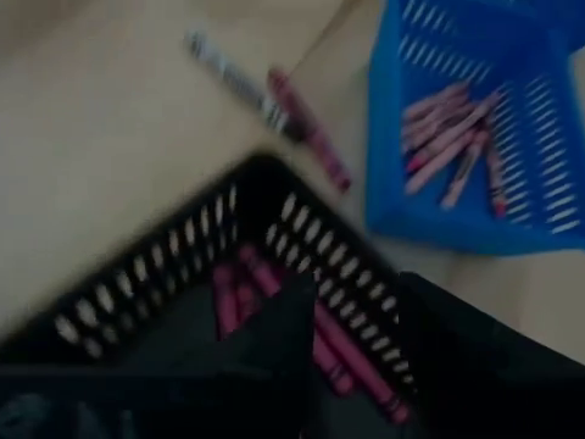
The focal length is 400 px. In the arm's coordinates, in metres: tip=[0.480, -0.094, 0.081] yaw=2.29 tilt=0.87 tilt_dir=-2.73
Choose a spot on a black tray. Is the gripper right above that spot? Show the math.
Black tray: pixel (113, 320)
Spot straight below the gripper: (287, 341)
Gap right in the image: about -0.069 m
Gap up in the image: about 0.000 m
Image right, in the arm's axes = (cos(yaw), sin(yaw)) = (cos(2.29), sin(2.29)) = (-0.659, 0.752)
Image up, in the arm's axes = (-sin(yaw), cos(yaw)) = (-0.752, -0.659)
Move = gap right * image right + gap up * image up = -0.069 * (-0.659, 0.752) + 0.000 * (-0.752, -0.659) = (0.045, -0.052) m
Target = tip + move = (0.480, -0.094) + (0.045, -0.052) = (0.525, -0.146) m
Distance to move = sqrt(0.045^2 + (-0.052)^2) = 0.069 m
Lined up (within 0.02 m)? 0.069 >= 0.02, so no
